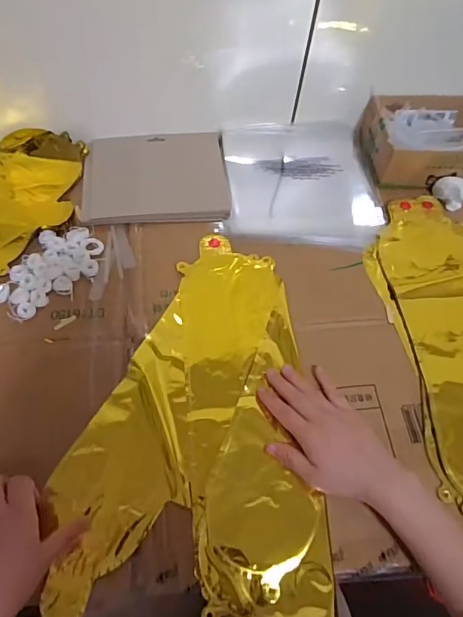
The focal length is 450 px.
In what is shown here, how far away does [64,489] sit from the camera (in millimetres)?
445

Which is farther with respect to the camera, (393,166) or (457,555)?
(393,166)

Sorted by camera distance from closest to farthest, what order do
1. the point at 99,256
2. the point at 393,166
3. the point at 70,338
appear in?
1. the point at 70,338
2. the point at 99,256
3. the point at 393,166

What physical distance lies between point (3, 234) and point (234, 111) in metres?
0.39

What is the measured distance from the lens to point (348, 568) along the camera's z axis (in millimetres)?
445

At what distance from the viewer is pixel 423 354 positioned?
0.54m

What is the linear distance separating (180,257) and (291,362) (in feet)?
0.64

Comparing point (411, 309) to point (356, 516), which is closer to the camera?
point (356, 516)

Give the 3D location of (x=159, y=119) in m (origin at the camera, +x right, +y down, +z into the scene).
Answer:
(-0.112, -0.292, 0.672)

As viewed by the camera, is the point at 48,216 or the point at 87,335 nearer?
the point at 87,335

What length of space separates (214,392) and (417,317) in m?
0.26

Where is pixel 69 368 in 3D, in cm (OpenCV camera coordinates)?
(-18.2, 6.6, 50.2)

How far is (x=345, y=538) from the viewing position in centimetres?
45.6

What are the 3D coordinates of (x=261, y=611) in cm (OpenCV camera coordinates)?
(2.5, 26.6, 41.9)

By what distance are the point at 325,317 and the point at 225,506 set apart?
24.1cm

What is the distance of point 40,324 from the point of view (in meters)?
0.52

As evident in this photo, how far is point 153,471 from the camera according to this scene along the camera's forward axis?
463mm

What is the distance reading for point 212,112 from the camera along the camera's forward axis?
0.68m

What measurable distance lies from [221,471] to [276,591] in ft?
0.36

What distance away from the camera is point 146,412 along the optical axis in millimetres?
485

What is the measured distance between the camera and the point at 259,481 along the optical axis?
470 millimetres

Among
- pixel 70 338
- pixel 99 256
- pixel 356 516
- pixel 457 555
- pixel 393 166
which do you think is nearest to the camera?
pixel 457 555

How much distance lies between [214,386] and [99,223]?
271 millimetres
